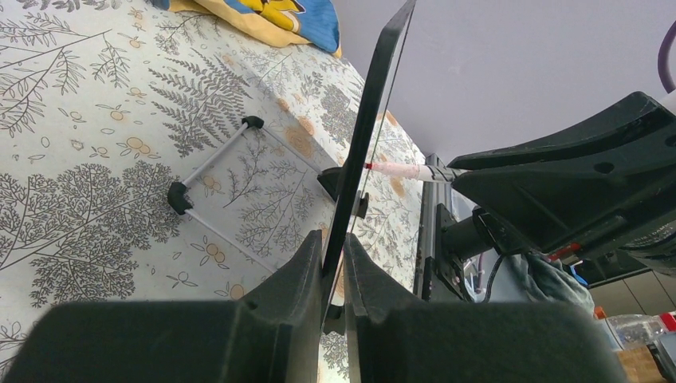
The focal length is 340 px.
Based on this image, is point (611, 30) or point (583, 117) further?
point (583, 117)

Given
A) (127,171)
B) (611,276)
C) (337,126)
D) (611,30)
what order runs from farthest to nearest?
(611,276)
(611,30)
(337,126)
(127,171)

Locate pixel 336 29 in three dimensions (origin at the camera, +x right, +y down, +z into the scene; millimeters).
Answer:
(-7, -310, 641)

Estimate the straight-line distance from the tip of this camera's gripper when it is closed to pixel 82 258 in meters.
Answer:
0.15

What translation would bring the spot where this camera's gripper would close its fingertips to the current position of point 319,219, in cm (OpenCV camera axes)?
(-2.0, 0.8, 21.7)

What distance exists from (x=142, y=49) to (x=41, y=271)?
0.688ft

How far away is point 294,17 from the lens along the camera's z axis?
0.54 metres

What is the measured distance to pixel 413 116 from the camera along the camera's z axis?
0.79 metres

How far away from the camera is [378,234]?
445mm

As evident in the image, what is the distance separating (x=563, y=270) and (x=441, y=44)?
60.7 cm

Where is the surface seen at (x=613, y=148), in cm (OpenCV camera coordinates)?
(15.5, -2.7, 19.2)

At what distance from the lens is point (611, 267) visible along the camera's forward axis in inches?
153.61

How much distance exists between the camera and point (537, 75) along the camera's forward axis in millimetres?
697

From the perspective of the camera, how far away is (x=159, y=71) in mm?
300

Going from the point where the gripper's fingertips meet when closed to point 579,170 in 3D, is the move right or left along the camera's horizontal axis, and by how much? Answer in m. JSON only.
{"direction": "right", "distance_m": 0.136}

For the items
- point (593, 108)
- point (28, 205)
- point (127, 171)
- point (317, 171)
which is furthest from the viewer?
point (593, 108)

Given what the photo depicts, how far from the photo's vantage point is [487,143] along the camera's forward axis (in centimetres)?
78.6

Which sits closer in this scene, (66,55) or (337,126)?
(66,55)

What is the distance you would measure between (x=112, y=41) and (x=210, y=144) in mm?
111

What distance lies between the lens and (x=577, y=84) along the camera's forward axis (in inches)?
27.13

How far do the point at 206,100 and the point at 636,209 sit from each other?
341 millimetres

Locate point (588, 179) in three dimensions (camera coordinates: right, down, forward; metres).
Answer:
(0.143, -0.009, 0.194)

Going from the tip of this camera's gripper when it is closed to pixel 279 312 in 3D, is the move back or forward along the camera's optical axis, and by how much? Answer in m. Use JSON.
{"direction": "back", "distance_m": 0.081}

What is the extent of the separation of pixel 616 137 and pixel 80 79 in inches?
13.94

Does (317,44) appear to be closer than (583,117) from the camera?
Yes

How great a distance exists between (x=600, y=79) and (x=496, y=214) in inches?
26.19

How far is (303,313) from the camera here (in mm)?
69
